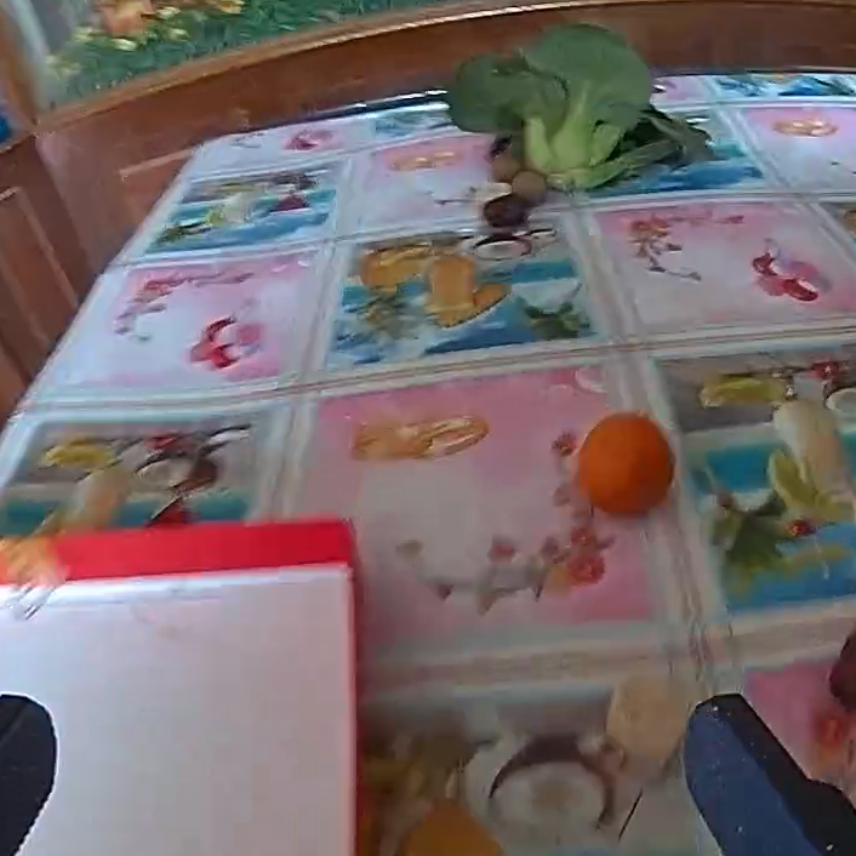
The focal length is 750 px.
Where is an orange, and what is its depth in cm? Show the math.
Location: (628, 455)
Edges: (625, 412), (625, 515)
Size in pixels = 515 - 412 = 103 px
Physical size: about 3.4 cm
Depth = focal length * physical size / size in pixels = 750 * 3.4 / 103 = 24.8 cm
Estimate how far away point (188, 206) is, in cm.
51.9
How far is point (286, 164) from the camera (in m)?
0.55
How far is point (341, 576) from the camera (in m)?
0.24
